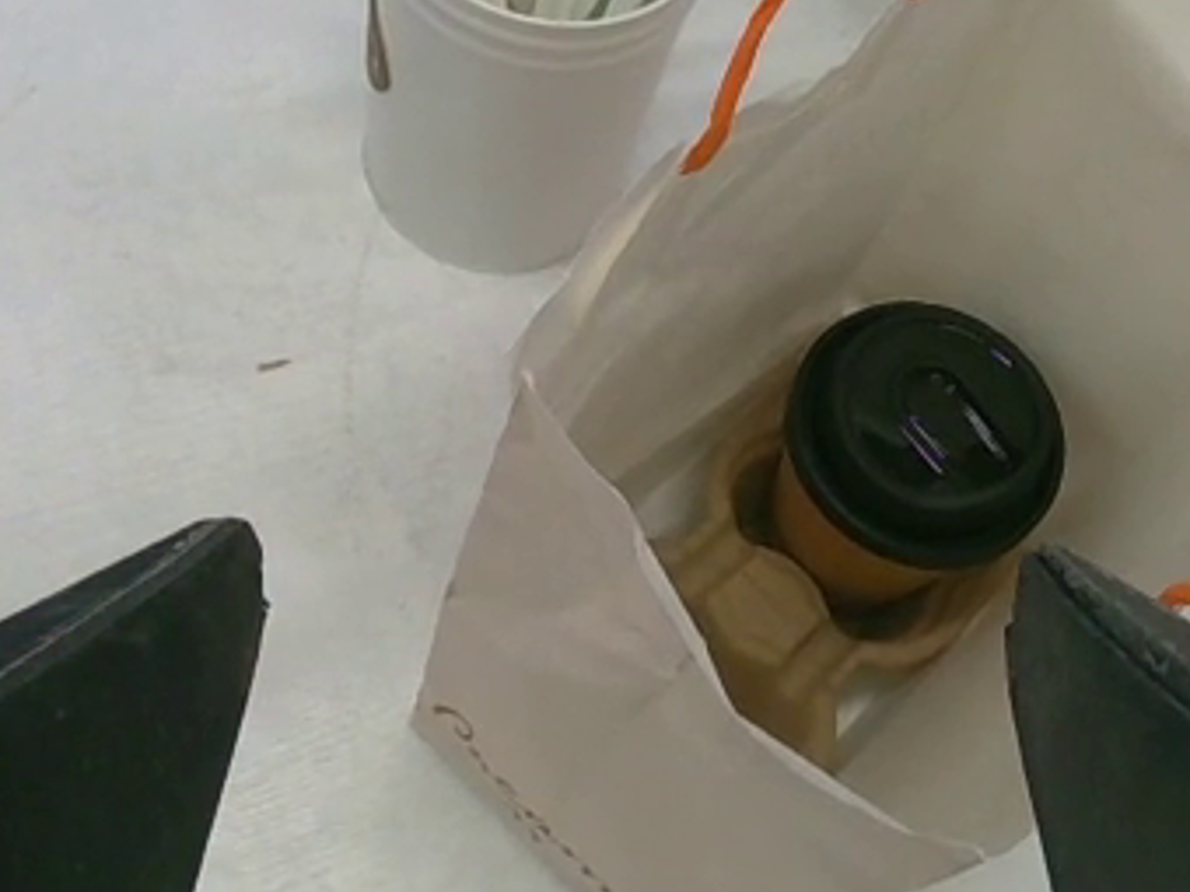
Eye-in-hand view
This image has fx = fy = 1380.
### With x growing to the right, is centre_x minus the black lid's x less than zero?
Yes

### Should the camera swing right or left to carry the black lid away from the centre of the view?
Left

